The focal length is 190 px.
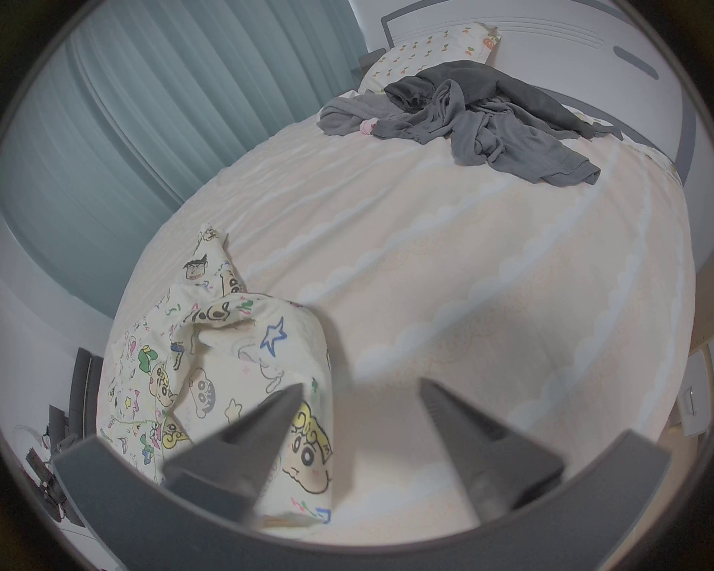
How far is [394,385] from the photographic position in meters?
0.103

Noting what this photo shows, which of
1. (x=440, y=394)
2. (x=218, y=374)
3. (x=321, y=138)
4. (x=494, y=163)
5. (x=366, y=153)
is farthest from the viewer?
(x=321, y=138)

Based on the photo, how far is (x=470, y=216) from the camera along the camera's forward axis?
0.480ft

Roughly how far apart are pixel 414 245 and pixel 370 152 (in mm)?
223

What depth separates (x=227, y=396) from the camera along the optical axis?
0.132 meters

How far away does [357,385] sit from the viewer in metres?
0.110

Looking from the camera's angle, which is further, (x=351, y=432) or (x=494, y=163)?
(x=494, y=163)

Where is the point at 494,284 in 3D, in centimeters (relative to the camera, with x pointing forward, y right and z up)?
(11.2, 9.2, 0.1)

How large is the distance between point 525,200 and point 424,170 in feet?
0.381

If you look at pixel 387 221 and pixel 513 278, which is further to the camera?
pixel 387 221

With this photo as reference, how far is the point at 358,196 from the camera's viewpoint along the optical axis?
0.690 feet

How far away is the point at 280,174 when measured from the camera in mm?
350

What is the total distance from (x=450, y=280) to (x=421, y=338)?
46mm

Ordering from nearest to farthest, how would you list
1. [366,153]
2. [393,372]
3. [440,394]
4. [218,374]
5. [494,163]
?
[440,394] → [393,372] → [218,374] → [494,163] → [366,153]

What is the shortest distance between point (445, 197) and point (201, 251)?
0.331 m

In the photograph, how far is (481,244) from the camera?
0.130 metres

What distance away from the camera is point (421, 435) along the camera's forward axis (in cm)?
8.4

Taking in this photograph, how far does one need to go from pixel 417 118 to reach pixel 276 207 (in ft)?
0.933

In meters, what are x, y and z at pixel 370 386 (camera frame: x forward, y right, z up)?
(0.107, 0.009, -0.060)

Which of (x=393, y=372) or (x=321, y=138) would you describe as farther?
(x=321, y=138)

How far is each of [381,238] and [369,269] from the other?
0.110 ft

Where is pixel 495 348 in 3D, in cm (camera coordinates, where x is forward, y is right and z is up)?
(9.4, 8.1, -3.6)

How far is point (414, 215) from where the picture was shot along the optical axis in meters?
0.167
